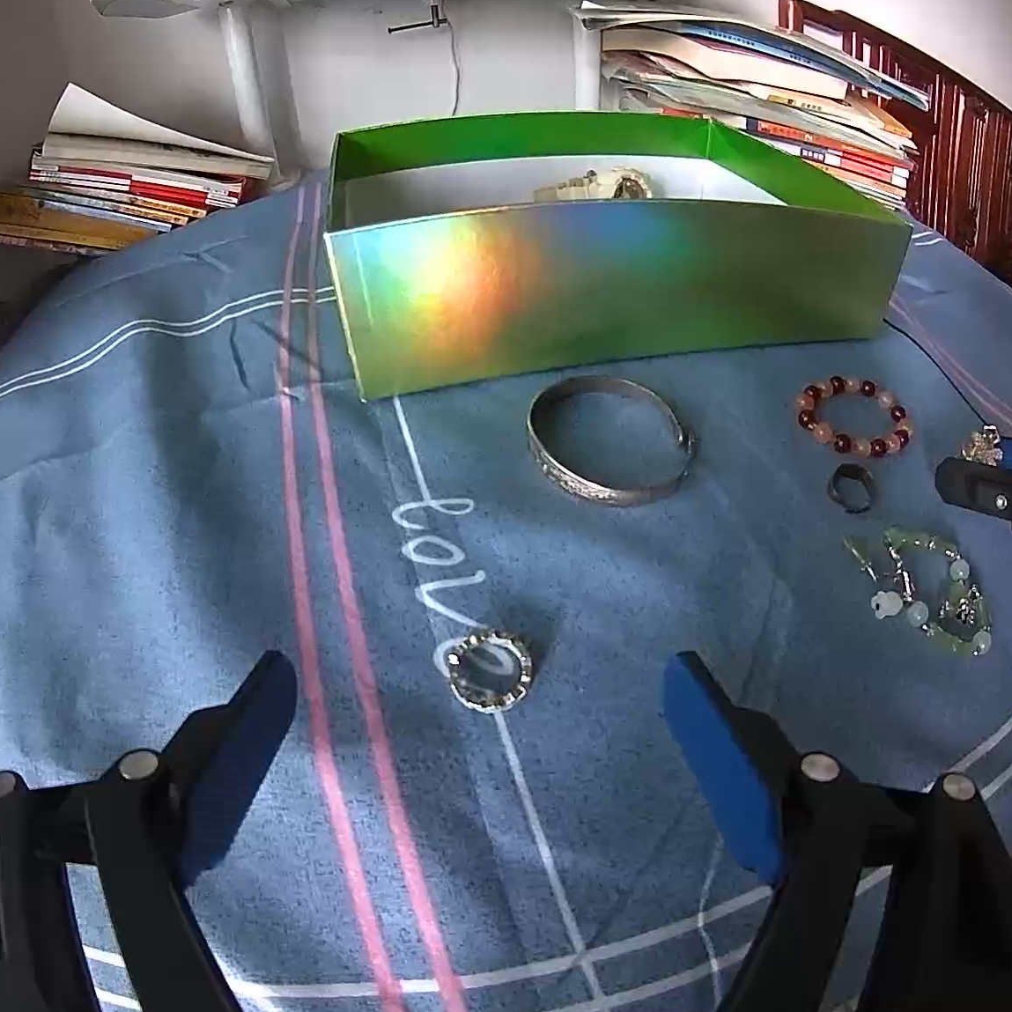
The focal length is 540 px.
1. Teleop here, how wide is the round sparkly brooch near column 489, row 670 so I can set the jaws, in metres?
I'd say 0.023 m.
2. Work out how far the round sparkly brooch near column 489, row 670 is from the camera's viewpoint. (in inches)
I'd estimate 5.5 in.
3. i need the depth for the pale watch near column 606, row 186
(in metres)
About 0.283 m from the camera.
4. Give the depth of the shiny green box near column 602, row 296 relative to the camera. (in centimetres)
Estimated at 19.0 cm.
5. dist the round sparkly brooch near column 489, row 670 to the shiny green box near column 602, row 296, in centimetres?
approx 14.1 cm
